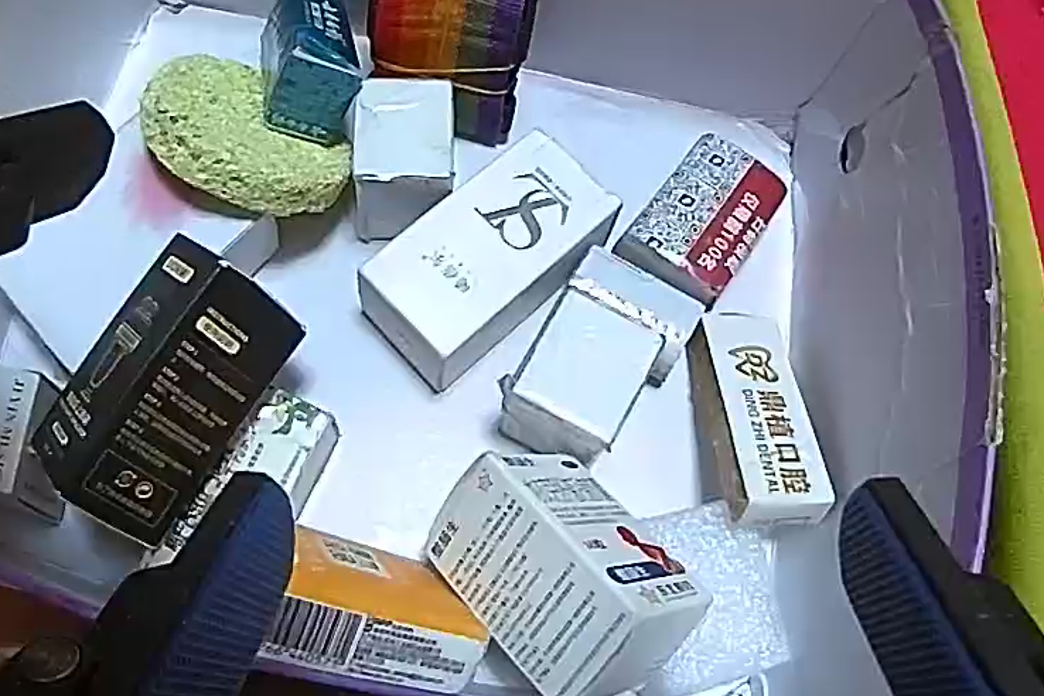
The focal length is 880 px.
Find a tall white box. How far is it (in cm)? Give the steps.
Location: (487, 256)
Edge pixels: (388, 340), (585, 171)
Apparent span = sqrt((585 - 388)**2 + (340 - 171)**2) = 260 px
True span ~ 8.5 cm
Depth = focal length * true span / apparent span = 880 * 8.5 / 260 = 28.8 cm
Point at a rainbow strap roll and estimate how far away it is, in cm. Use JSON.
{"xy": [454, 23], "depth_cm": 28.2}
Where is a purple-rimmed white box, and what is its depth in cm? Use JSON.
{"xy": [876, 65], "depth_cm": 27.6}
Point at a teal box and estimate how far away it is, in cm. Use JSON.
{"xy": [313, 58], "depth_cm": 26.4}
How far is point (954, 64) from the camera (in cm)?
23.8
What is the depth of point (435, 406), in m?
0.277
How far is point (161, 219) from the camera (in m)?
0.272
